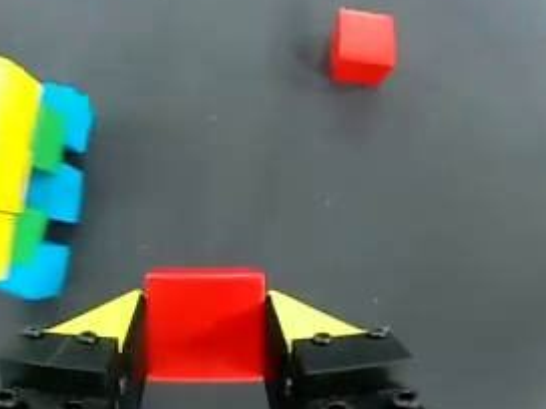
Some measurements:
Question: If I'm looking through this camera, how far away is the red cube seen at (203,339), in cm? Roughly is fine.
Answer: around 11 cm

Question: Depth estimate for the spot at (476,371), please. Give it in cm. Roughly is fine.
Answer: around 22 cm

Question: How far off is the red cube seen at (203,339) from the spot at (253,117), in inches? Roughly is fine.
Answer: around 6 in

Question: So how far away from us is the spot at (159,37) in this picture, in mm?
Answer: around 232 mm

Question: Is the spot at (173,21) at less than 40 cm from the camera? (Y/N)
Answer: Y

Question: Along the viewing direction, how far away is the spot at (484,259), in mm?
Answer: around 228 mm

